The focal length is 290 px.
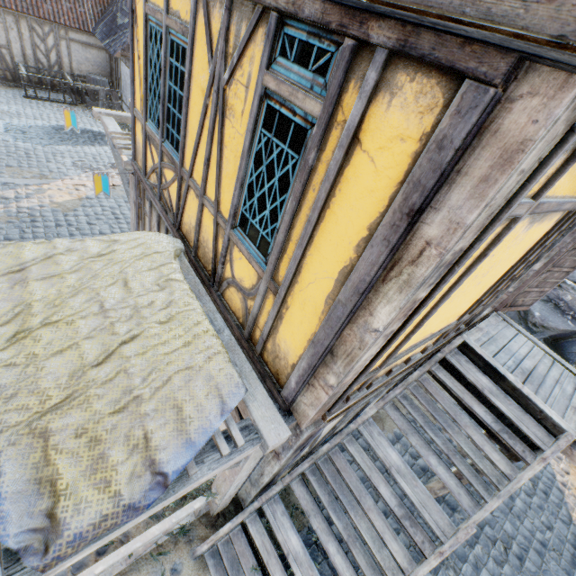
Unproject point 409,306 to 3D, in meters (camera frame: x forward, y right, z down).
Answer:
(1.84, 0.78, 0.12)

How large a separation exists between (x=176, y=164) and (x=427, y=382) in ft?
16.1

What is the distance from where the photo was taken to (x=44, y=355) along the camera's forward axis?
7.96 ft

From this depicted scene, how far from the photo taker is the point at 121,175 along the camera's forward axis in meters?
6.96

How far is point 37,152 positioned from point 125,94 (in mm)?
6833

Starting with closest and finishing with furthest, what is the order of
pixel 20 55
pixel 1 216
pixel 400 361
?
pixel 400 361 < pixel 1 216 < pixel 20 55

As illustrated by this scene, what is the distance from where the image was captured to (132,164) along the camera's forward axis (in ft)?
18.3

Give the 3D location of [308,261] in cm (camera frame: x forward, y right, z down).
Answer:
(225, 16, -21)

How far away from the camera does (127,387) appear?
245 cm

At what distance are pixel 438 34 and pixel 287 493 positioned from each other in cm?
602

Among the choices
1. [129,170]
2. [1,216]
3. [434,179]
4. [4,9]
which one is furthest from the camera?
[4,9]

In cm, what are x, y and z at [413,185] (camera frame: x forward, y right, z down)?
(148, 64, -52)

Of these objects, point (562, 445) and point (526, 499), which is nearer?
point (562, 445)

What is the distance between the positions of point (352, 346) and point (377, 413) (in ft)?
18.2

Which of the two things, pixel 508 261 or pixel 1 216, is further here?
pixel 1 216

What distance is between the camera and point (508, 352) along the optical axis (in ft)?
15.9

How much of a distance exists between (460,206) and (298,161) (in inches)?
47.0

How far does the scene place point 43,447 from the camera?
200cm

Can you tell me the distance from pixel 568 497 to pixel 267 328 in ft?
29.5

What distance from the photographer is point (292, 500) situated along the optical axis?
195 inches

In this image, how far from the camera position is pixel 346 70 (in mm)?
1672

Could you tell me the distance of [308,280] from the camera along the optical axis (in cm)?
229

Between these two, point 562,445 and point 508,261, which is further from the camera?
point 562,445
